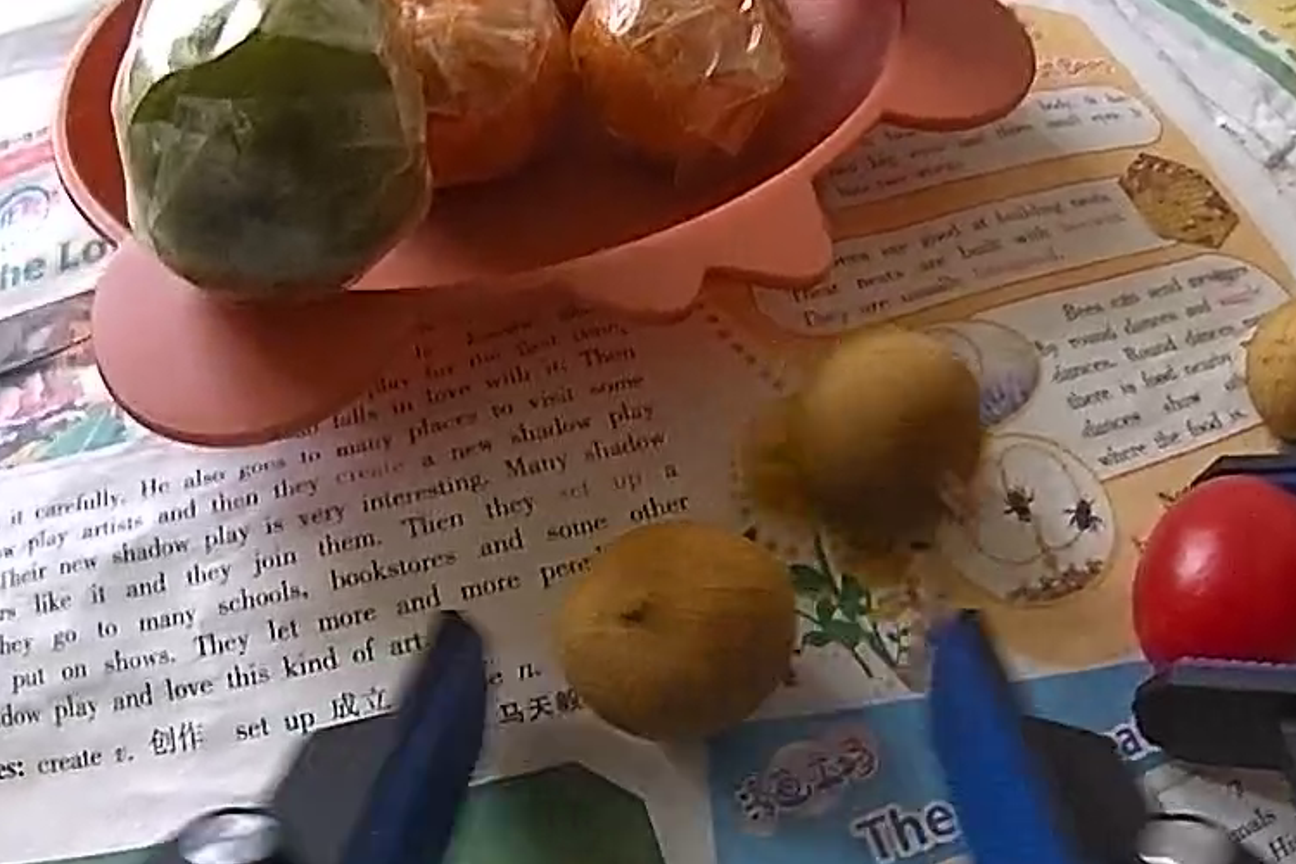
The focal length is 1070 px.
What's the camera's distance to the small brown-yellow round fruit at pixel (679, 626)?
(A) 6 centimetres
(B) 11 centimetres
(B)
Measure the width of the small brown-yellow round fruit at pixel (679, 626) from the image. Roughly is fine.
3 centimetres
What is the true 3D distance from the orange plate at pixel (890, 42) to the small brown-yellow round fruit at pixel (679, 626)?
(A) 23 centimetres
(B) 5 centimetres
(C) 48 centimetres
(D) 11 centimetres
(D)
